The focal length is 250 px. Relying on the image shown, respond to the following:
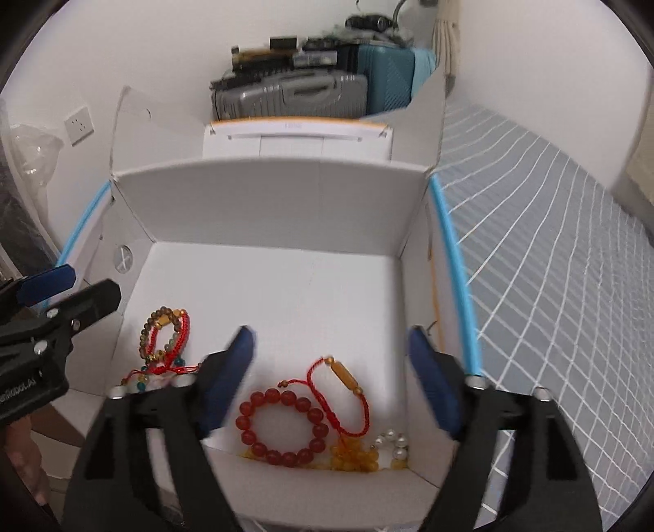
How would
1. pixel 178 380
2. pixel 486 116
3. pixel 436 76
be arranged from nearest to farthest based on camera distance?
1. pixel 178 380
2. pixel 436 76
3. pixel 486 116

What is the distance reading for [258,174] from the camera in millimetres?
199

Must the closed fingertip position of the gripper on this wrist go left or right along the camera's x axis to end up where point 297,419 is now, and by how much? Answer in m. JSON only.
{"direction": "left", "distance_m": 0.032}

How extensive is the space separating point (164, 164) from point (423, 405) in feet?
1.00

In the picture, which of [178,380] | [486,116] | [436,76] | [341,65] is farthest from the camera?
[486,116]

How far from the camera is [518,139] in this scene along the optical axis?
63.2 cm

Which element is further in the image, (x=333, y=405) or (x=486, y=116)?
(x=486, y=116)

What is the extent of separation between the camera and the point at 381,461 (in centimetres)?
16.2

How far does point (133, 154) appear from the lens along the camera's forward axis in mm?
216

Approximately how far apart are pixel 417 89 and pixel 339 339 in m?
0.97

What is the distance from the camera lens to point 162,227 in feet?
0.85

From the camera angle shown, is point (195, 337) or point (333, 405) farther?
point (195, 337)

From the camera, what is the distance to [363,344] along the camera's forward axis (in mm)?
225

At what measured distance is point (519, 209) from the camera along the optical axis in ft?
1.39

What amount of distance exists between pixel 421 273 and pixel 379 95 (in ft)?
2.53

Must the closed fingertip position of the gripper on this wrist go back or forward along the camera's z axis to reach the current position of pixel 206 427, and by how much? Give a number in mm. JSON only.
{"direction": "back", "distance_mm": 71}

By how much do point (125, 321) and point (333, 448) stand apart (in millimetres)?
270

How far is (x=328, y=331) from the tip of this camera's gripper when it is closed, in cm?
10.6

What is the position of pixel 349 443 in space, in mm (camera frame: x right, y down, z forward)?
(13, 147, 172)

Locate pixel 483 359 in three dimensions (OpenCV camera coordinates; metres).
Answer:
(0.159, 0.098, 0.220)

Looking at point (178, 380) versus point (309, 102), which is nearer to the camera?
point (178, 380)

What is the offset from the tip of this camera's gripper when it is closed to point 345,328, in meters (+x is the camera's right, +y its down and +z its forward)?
(0.010, 0.022, 0.105)

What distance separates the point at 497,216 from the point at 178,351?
0.53 m

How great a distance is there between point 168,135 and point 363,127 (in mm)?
319

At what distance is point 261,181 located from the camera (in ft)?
0.68

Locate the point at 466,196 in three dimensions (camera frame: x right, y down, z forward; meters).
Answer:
(0.258, -0.137, 0.428)

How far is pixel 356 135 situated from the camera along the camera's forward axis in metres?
0.39
